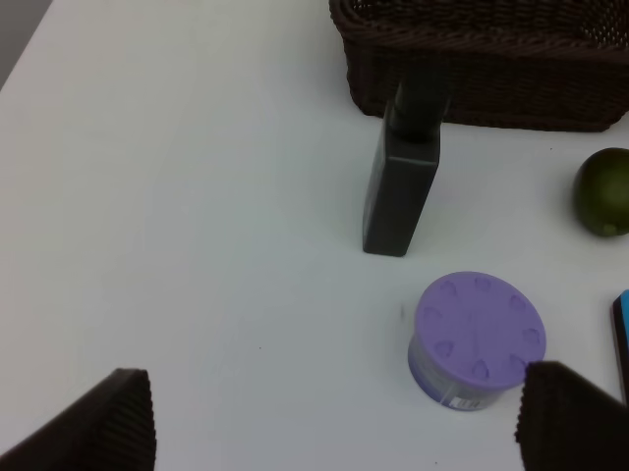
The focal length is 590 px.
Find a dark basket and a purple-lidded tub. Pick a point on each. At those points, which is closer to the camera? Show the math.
Dark basket: at (536, 64), depth ≈ 45.4 cm
Purple-lidded tub: at (479, 329), depth ≈ 35.0 cm
Depths: 35.0 < 45.4
Closer: purple-lidded tub
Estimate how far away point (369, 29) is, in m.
0.43
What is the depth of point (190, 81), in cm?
54.4
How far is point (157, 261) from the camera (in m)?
0.42
